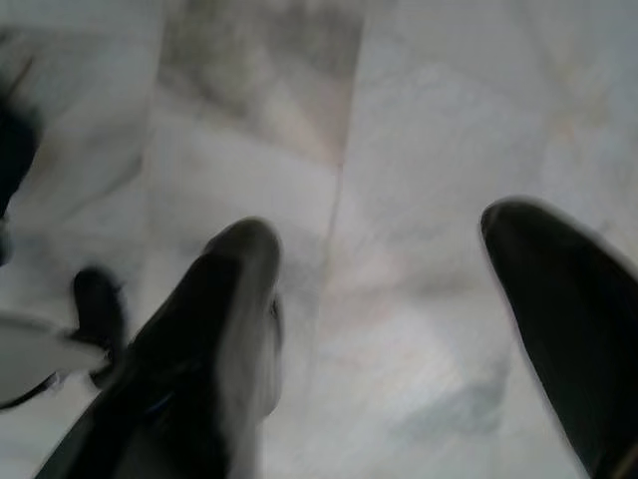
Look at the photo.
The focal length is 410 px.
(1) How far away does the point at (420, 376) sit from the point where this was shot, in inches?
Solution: Approx. 26.1 in.
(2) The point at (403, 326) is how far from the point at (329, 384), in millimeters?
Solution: Approx. 151 mm.
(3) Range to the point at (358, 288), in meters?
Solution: Approx. 0.653 m.
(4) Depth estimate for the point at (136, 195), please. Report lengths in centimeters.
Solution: Approx. 63.2 cm.
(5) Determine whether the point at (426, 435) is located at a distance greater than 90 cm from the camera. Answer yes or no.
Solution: No.
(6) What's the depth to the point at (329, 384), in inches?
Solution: Approx. 25.7 in.
